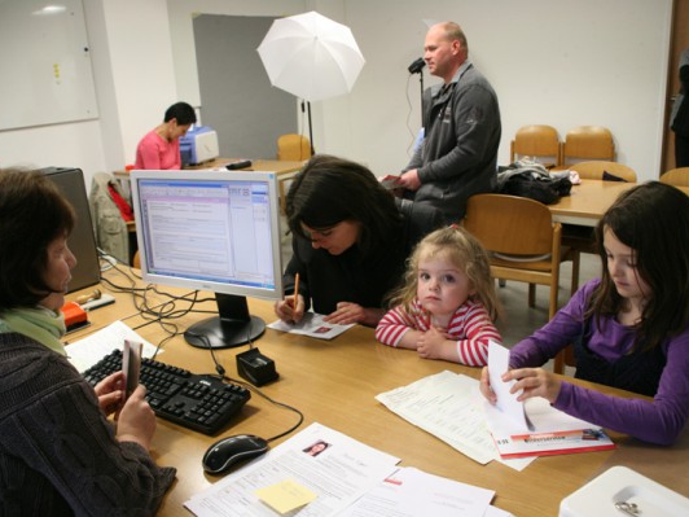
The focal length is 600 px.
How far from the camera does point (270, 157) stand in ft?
21.8

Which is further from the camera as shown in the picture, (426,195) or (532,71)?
(532,71)

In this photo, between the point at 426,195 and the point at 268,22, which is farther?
the point at 268,22

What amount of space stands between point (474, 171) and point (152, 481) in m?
2.50

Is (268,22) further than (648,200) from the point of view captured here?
Yes

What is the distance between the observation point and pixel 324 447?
1163 millimetres

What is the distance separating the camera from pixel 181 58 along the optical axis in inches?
221

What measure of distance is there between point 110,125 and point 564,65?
13.0ft

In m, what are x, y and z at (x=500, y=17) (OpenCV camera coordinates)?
(1.48, -2.28, 5.64)

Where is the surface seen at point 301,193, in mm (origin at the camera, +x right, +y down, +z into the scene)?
(-124, -185, 1722)

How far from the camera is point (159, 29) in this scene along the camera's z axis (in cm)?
501

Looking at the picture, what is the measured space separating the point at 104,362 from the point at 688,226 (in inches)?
55.3

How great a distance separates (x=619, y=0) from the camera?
5.02 metres

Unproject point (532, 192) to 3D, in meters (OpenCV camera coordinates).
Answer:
(1.02, -0.36, 3.22)

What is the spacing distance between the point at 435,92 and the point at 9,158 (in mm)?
3149

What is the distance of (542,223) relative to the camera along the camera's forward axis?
2.99 m

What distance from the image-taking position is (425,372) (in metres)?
1.45

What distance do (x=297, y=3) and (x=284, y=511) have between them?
21.1 ft

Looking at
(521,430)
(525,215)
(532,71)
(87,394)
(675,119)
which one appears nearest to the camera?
(87,394)

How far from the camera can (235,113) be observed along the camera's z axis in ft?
20.3

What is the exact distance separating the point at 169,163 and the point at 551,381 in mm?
3868

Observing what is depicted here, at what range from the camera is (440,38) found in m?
3.24

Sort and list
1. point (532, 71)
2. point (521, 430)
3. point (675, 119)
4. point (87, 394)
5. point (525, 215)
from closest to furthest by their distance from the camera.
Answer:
1. point (87, 394)
2. point (521, 430)
3. point (525, 215)
4. point (675, 119)
5. point (532, 71)
